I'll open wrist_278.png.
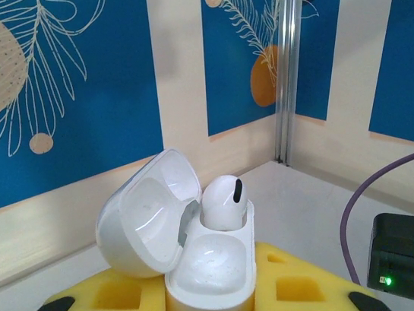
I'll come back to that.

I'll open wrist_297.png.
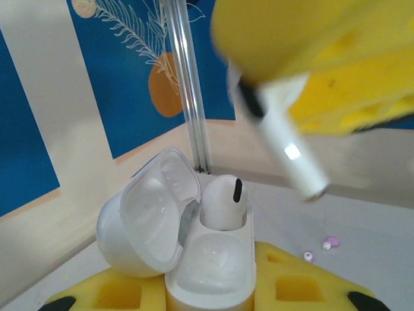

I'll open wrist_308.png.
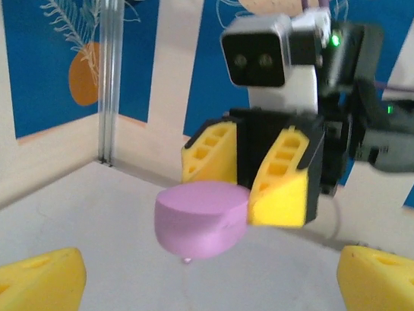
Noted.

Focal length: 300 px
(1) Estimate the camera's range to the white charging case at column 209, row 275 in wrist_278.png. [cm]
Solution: Maybe 6.5 cm.
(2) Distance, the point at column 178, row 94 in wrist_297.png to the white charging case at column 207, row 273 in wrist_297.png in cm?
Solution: Estimated: 75.9 cm.
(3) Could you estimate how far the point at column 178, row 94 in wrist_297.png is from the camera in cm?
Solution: Maybe 79.6 cm.
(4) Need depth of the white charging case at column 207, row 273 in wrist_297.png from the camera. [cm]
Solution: I'd say 6.6 cm.
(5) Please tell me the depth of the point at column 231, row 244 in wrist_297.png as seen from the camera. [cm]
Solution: I'd say 7.4 cm.
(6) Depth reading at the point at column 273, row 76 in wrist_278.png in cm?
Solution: The camera is 81.4 cm from the point at column 273, row 76 in wrist_278.png.
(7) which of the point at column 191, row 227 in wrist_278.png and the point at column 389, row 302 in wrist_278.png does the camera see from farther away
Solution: Looks like the point at column 389, row 302 in wrist_278.png.
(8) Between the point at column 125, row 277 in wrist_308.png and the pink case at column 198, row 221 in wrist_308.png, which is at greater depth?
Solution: The point at column 125, row 277 in wrist_308.png is further.
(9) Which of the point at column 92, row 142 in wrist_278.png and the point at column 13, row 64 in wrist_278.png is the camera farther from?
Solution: Looks like the point at column 92, row 142 in wrist_278.png.
